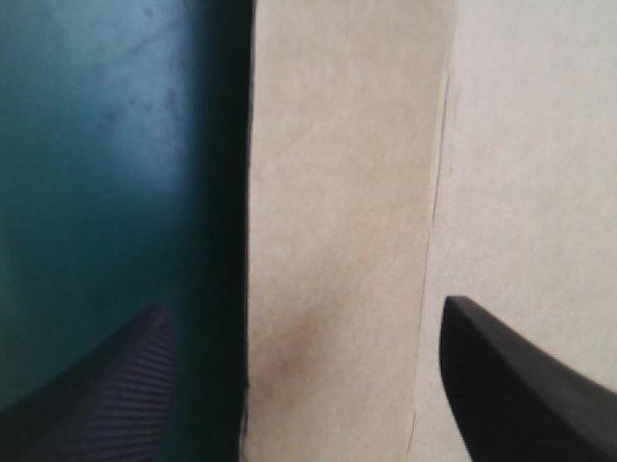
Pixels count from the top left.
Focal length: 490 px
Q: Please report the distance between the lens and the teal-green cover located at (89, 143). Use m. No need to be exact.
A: 0.15m.
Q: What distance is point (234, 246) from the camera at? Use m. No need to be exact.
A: 0.17m.
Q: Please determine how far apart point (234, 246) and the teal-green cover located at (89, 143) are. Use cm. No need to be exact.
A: 6cm.
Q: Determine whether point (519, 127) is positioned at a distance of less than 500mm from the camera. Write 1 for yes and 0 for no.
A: 1
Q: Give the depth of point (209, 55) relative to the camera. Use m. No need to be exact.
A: 0.15m.
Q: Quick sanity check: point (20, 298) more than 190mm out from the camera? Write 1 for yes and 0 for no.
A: 0
